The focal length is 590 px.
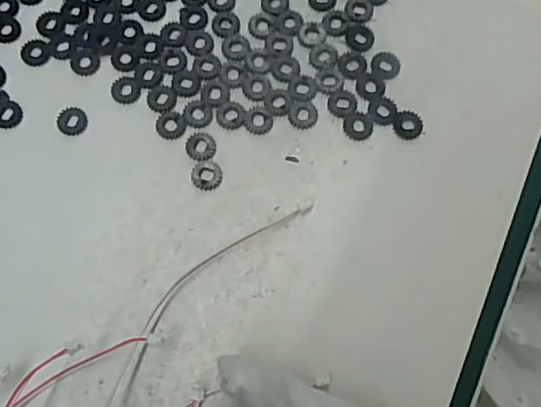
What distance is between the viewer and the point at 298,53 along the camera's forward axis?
222 millimetres

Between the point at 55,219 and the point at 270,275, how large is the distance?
77 millimetres

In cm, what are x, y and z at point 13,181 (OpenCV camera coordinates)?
(-9.1, -0.8, 20.5)

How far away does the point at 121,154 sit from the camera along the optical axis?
21.0 centimetres

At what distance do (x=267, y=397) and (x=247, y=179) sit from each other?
7.9 centimetres

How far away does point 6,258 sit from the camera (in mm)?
198

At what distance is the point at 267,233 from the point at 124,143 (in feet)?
0.20

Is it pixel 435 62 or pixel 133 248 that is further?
pixel 435 62

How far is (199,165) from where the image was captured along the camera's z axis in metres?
0.21

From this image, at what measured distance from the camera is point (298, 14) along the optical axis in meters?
0.23

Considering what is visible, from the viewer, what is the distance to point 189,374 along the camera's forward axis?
7.42 inches

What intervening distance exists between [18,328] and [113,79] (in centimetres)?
9.4

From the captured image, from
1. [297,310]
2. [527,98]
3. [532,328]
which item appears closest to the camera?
[297,310]

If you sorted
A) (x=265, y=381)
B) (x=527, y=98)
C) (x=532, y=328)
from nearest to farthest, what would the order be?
(x=265, y=381)
(x=527, y=98)
(x=532, y=328)

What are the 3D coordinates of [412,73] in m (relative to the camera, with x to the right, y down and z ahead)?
(0.052, -0.048, 0.220)

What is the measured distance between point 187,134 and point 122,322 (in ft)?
0.23

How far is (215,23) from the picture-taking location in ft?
0.74

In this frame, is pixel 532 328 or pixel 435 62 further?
pixel 532 328

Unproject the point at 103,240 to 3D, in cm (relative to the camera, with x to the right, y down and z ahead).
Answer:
(-5.8, 1.3, 20.1)

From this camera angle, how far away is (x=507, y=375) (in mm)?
315

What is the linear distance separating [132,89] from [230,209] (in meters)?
0.06

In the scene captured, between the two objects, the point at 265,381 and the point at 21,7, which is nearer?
the point at 265,381

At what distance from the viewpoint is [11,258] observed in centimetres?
19.8
